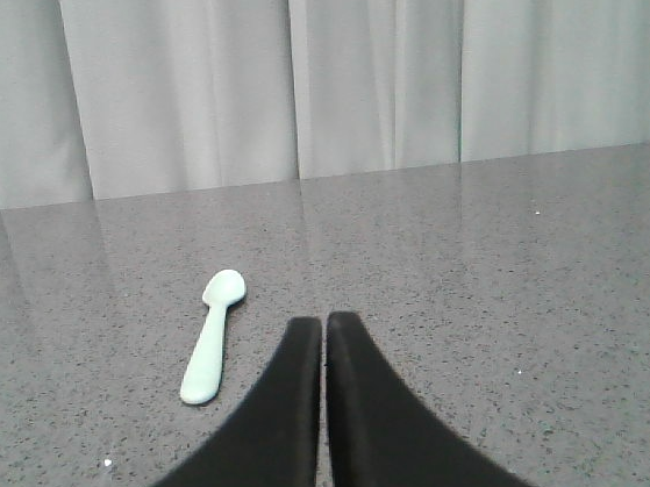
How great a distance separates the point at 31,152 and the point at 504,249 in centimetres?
58.7

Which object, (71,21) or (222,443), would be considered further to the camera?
(71,21)

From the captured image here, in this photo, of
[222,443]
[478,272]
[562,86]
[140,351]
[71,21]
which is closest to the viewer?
[222,443]

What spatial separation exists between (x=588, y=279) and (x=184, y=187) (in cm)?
52.8

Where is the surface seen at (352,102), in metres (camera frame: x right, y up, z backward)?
(0.038, 0.191, -0.772)

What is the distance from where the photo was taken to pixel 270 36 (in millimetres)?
726

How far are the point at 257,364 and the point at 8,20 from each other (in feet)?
1.855

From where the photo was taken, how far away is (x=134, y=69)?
71.7cm

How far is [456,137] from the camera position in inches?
31.69

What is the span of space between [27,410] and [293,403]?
1.035ft

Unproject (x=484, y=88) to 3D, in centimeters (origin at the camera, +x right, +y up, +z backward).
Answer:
(21.5, 20.9, -77.2)

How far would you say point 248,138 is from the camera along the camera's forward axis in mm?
765

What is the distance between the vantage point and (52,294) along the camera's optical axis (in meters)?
0.490

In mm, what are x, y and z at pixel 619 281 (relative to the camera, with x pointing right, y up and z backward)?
(218, -28, -436)

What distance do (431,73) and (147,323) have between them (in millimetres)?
521

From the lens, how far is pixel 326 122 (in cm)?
76.6

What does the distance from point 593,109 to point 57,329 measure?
2.435 ft

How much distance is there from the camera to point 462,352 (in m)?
0.364

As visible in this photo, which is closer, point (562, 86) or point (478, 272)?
point (478, 272)

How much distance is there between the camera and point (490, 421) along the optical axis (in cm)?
30.5

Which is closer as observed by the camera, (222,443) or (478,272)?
(222,443)

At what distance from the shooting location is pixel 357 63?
0.759 m

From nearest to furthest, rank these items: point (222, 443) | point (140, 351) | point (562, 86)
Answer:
point (222, 443)
point (140, 351)
point (562, 86)
